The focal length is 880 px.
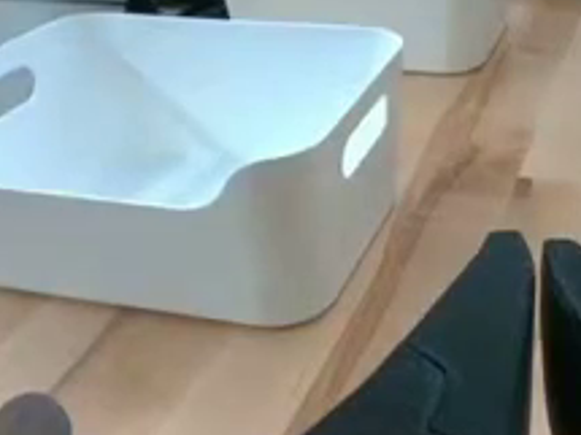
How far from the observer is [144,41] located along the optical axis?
0.486 metres

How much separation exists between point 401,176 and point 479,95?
9.5cm

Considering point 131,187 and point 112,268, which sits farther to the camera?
point 131,187

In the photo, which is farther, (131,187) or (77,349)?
(131,187)

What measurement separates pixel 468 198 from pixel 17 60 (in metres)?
0.228

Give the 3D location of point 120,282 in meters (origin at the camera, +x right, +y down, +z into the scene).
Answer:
(-0.067, 0.025, 0.382)

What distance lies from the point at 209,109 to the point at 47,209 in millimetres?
138

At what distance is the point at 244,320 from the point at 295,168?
7.3 cm

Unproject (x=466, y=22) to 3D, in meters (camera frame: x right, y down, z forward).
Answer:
(0.107, -0.118, 0.517)

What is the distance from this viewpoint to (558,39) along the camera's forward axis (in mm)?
550

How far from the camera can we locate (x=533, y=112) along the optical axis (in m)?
0.466

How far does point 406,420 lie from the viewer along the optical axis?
0.064 m

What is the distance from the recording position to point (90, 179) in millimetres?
481

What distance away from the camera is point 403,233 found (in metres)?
0.392

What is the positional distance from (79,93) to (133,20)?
4.8 centimetres

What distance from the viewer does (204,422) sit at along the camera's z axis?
32.9cm

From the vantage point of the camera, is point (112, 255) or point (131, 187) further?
point (131, 187)

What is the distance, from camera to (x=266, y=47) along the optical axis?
0.458 meters

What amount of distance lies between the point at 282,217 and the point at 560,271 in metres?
0.246

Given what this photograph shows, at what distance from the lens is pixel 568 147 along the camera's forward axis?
1.390 feet

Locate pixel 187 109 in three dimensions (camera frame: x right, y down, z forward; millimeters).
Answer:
(-54, -60, 495)
